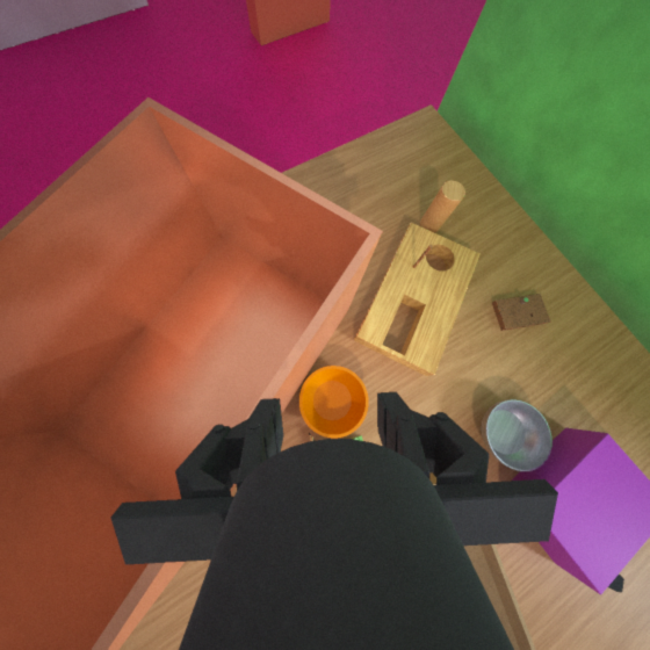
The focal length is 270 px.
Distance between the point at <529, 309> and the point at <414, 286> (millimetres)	191mm
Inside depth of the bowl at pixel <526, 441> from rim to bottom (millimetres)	27mm
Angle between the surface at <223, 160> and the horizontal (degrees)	90 degrees
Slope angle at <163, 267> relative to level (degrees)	90 degrees
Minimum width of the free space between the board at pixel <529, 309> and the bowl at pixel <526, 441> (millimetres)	106mm
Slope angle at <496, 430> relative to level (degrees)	0 degrees
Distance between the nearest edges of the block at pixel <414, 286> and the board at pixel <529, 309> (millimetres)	54mm
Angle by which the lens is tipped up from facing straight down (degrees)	15 degrees
